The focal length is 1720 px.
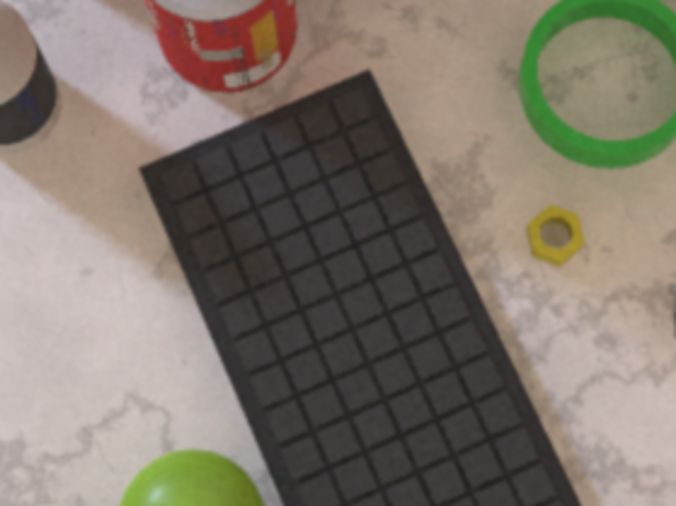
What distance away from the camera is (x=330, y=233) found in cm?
86.2

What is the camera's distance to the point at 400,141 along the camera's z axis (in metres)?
0.876

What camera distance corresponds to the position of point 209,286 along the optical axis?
0.859 meters

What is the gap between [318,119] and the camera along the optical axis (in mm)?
876

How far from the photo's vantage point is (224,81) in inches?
34.49

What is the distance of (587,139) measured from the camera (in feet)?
2.833

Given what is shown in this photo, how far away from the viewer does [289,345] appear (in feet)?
2.783

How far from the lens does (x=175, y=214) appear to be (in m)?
0.869

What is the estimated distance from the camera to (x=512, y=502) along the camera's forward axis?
828 mm
